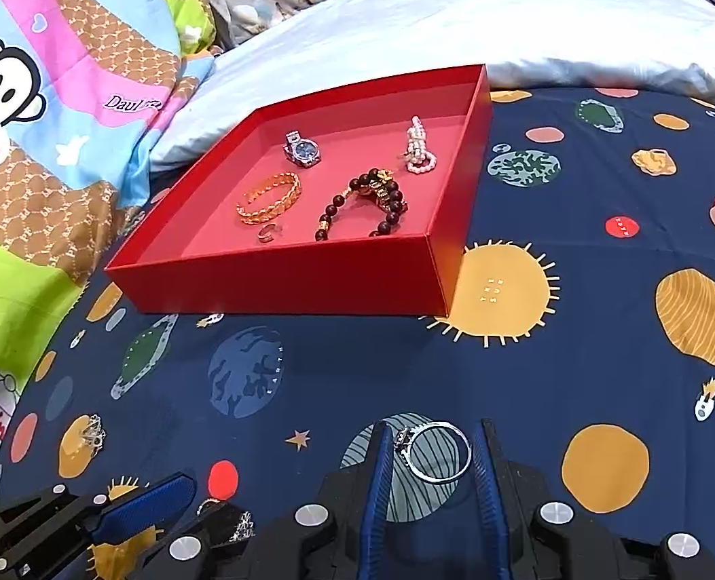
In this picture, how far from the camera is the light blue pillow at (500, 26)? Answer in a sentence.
The picture puts the light blue pillow at (500, 26) at a depth of 47 cm.
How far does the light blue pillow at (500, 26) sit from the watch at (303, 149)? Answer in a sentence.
Measured in 3D, the distance from the watch at (303, 149) to the light blue pillow at (500, 26) is 34 cm.
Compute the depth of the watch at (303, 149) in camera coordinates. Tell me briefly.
The depth of the watch at (303, 149) is 36 cm.
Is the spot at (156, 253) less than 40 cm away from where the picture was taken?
Yes
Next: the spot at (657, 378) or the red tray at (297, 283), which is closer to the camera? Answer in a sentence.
Of the spot at (657, 378) and the red tray at (297, 283), nearest the camera position is the spot at (657, 378).
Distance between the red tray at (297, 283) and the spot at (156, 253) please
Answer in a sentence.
Measured in 3D, the distance from the red tray at (297, 283) to the spot at (156, 253) is 17 cm.
